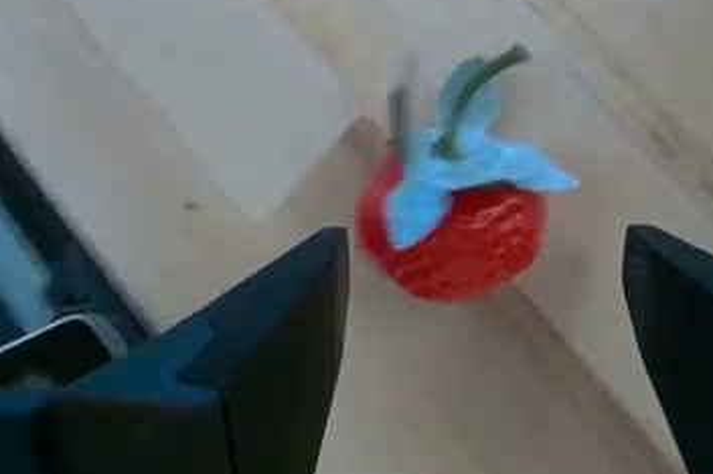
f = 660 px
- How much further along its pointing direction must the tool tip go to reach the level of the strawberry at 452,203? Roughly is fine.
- ~6mm.
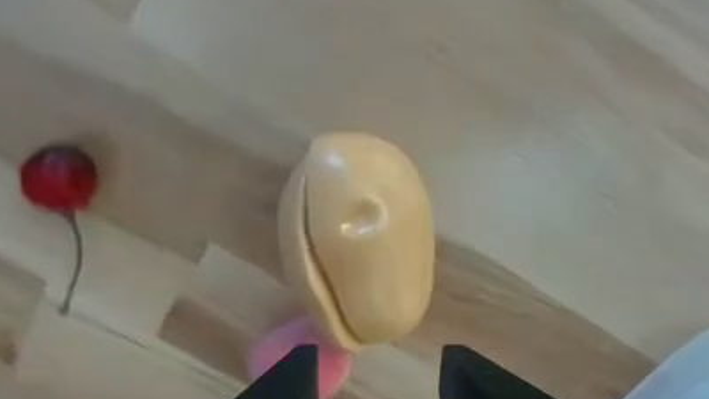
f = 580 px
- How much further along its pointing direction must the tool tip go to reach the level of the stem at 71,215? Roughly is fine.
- ~81mm.
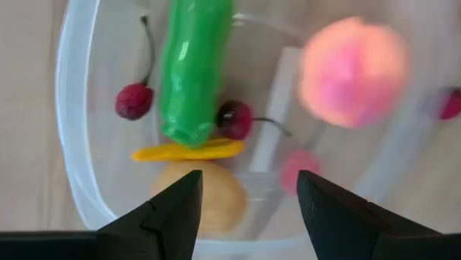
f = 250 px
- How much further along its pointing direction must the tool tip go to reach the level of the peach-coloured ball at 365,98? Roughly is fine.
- ~17mm.
